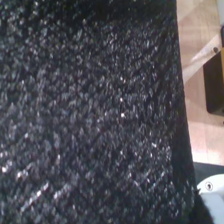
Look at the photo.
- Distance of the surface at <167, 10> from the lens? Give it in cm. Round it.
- 35 centimeters
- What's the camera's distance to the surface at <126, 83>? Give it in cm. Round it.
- 29 centimeters
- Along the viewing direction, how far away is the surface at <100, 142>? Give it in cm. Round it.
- 26 centimeters
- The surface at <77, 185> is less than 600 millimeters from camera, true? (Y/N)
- Y
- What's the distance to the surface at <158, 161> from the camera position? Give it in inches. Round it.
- 11 inches
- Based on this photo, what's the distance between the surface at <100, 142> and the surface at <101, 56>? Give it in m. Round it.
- 0.08 meters
